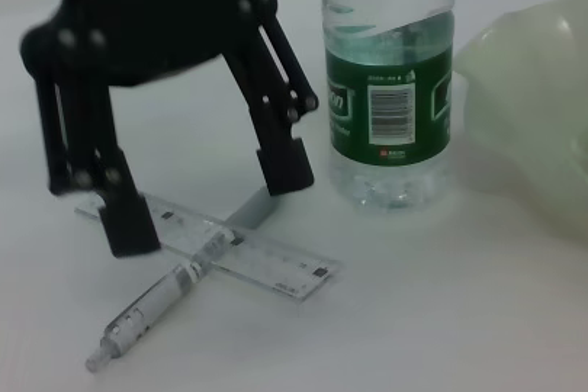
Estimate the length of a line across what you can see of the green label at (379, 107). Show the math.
Physical span ≈ 5.6 cm
Endpoints: (328, 109), (448, 106)
Span in pixels = √((448 − 328)² + (109 − 106)²) = 120 px
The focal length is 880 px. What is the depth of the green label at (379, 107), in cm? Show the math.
Depth = focal length × physical span ÷ span in pixels = 880 × 5.6 ÷ 120 = 41.1 cm
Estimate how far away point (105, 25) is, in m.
0.272
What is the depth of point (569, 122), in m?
0.468
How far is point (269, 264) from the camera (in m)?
0.403
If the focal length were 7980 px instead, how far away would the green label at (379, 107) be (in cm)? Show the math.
Depth = focal length × physical span ÷ span in pixels = 7980 × 5.6 ÷ 120 = 372.4 cm
